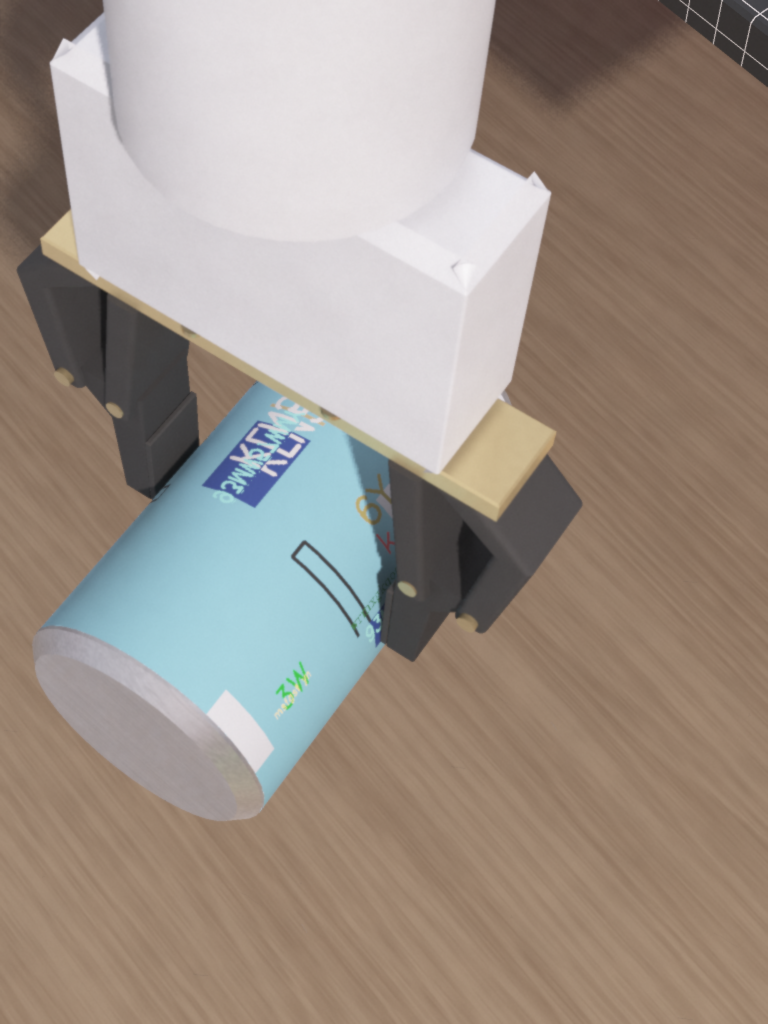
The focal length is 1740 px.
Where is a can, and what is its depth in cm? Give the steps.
Location: (230, 611)
Opposite edges: (132, 523), (351, 687)
Apparent size = sqrt((351 - 132)**2 + (687 - 523)**2) = 274 px
Physical size ~ 6.4 cm
Distance from the camera = focal length * physical size / apparent size = 1740 * 6.4 / 274 = 40.6 cm
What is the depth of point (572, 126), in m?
1.886
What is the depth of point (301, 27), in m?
0.239
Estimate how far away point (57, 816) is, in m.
1.518
